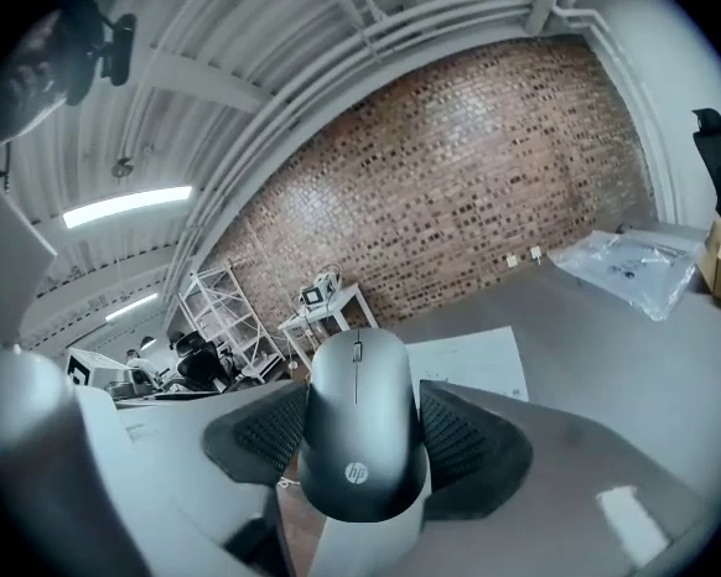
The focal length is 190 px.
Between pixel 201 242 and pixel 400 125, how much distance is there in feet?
11.347

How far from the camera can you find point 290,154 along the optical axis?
1702mm

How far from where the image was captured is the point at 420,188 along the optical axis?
1498mm

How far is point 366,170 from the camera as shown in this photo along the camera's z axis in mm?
1589

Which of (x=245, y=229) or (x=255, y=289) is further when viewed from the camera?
(x=255, y=289)

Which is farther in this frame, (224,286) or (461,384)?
(224,286)

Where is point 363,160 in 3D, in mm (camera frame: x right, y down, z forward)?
(23, -1209, 1563)

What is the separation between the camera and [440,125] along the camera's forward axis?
1.232m

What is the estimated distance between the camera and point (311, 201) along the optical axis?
1876mm

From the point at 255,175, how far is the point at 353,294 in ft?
6.169

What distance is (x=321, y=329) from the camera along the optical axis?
2.490m

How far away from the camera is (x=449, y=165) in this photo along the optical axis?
4.402 feet

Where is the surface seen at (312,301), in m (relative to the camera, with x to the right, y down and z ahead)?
(-0.442, 0.120, 1.698)

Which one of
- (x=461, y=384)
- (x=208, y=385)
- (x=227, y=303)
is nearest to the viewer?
(x=461, y=384)

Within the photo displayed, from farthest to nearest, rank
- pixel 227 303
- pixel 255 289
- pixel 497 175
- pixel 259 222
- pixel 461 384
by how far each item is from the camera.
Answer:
pixel 227 303 → pixel 255 289 → pixel 259 222 → pixel 497 175 → pixel 461 384

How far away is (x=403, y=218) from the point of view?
5.397 ft

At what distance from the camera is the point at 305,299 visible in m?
1.739

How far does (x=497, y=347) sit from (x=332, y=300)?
1.446 metres

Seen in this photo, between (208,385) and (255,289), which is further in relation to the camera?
(255,289)

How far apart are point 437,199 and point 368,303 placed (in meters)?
1.280

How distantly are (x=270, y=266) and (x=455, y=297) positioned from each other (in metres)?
2.306

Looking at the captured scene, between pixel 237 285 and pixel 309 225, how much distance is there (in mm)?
1781

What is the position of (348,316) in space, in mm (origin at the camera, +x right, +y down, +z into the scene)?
(-143, 335, 2222)
